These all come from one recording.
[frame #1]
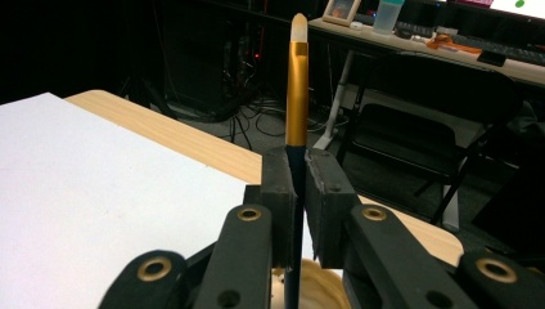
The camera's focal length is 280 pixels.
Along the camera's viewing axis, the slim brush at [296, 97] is 85 millimetres out.
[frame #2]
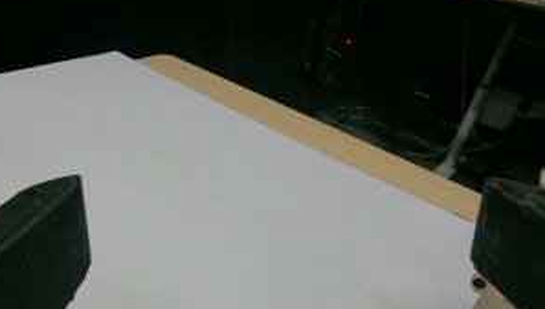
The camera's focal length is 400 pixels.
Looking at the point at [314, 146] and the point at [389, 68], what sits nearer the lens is the point at [314, 146].
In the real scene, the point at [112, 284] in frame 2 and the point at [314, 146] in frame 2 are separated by 310 millimetres, point to point.
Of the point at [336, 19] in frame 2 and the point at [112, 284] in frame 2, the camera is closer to the point at [112, 284] in frame 2.
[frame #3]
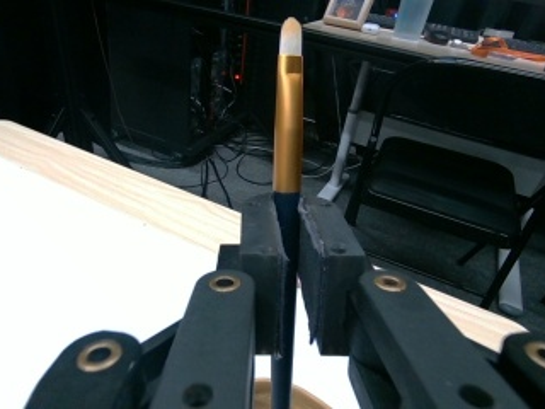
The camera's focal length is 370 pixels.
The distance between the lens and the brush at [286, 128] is 86 millimetres.
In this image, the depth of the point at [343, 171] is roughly 1768 millimetres.
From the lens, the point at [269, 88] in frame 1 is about 2238 millimetres away.
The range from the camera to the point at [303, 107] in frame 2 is 1903 millimetres.
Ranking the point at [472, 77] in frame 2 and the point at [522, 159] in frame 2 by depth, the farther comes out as the point at [472, 77] in frame 2.
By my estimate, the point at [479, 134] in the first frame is 1368 millimetres from the camera.
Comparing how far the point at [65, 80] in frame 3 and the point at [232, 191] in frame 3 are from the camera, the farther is the point at [232, 191] in frame 3.
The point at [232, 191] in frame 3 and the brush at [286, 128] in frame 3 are 1586 millimetres apart.
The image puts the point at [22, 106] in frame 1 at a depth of 516 millimetres.
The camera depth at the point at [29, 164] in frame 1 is 403 millimetres.
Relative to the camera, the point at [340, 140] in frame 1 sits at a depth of 1863 millimetres.
